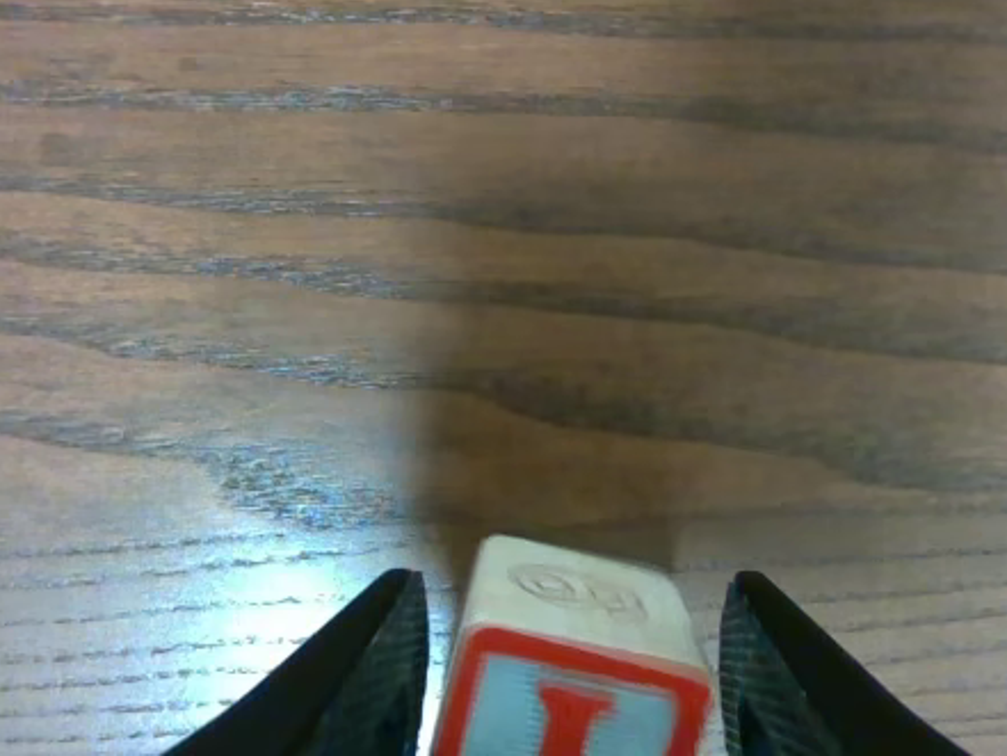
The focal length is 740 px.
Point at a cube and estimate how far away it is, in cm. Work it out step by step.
Pixel: (578, 668)
Endpoints: (456, 642), (710, 693)
Size in the image = √((710 - 456)² + (693 - 642)²) = 259 px
Actual size ≈ 3.0 cm
Distance = focal length · actual size / size in the image = 740 · 3.0 / 259 = 8.6 cm
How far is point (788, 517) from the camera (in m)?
0.12
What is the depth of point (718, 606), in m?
0.12
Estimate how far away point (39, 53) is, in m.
0.10
